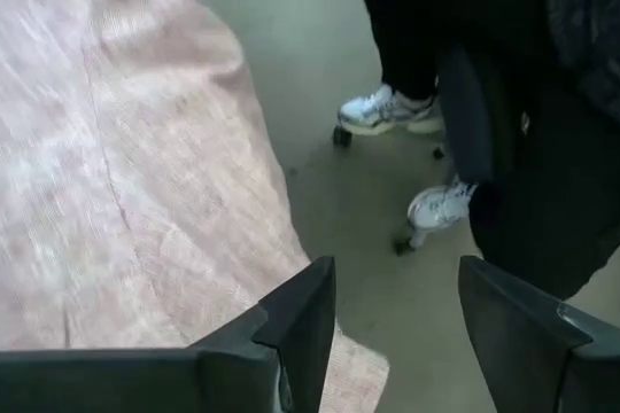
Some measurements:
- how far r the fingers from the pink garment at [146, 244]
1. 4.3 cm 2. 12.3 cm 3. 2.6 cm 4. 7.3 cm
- 2.
